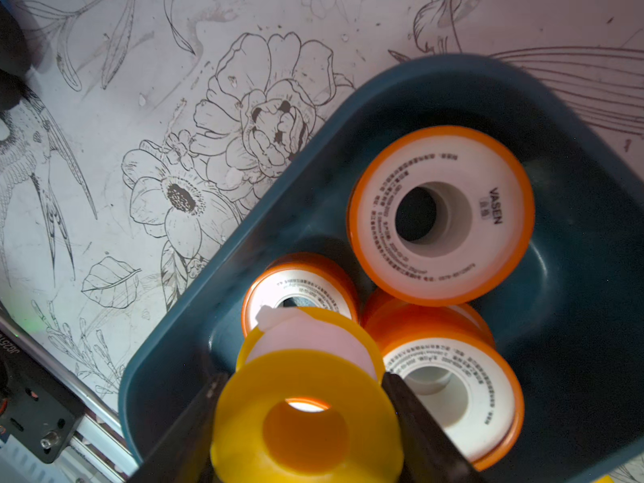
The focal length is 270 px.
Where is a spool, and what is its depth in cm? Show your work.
Location: (441, 269)
Edge pixels: (386, 147), (496, 285)
Apparent size = √((496 − 386)² + (285 − 147)²) = 176 px
Physical size ≈ 7.2 cm
Depth = focal length × physical size ÷ apparent size = 270 × 7.2 ÷ 176 = 11.0 cm
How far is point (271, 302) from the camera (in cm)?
15.3
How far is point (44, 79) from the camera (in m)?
0.19
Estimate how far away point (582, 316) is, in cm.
14.5
